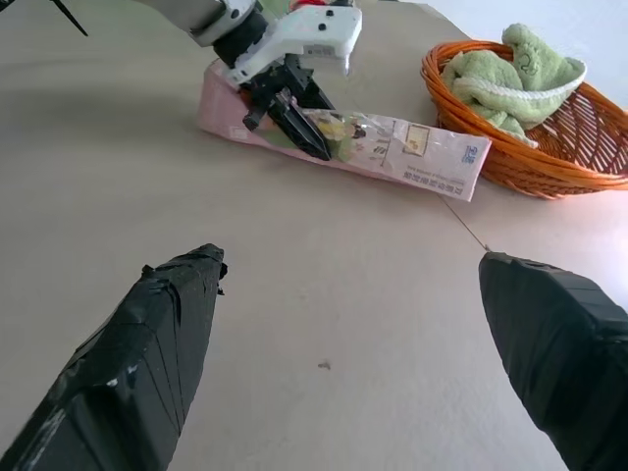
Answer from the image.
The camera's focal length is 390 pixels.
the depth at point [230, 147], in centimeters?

around 35.0 centimeters

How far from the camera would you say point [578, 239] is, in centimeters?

around 39.5 centimeters

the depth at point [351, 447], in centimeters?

around 21.9 centimeters

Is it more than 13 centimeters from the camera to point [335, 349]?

yes

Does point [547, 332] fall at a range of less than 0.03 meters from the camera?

no

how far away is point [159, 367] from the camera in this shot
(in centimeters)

around 6.3 centimeters

